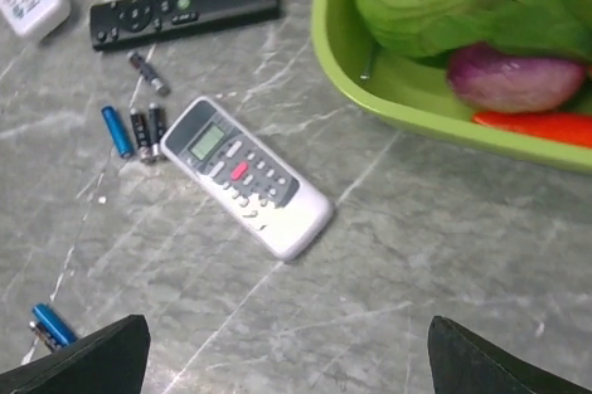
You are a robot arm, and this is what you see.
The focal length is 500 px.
Report the distance the white remote control @ <281, 208> lies ahead of the fingertips along the gripper's heading.
Approx. 16.8 centimetres.
In the photo, does the white remote control @ <281, 208> appear to the left of the hand? True or false?
True.
Need the left-right offset of the blue battery @ <112, 120> wrt the fingertips.
Left by 14.3 centimetres.
Along the approach direction, how far is the blue battery @ <112, 120> past the fingertips?
Approx. 24.8 centimetres.
